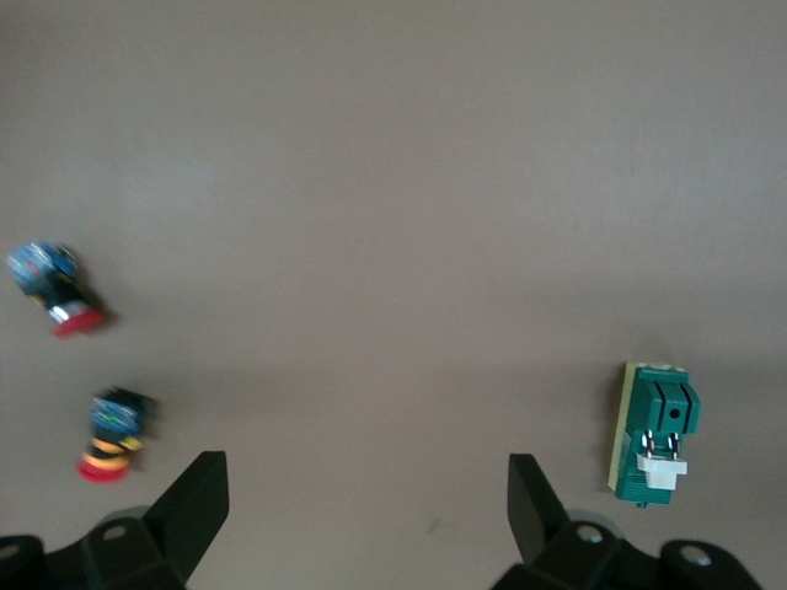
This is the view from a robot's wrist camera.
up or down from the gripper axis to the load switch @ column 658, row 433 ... down
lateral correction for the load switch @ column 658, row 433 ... right
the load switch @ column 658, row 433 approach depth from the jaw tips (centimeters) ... 23
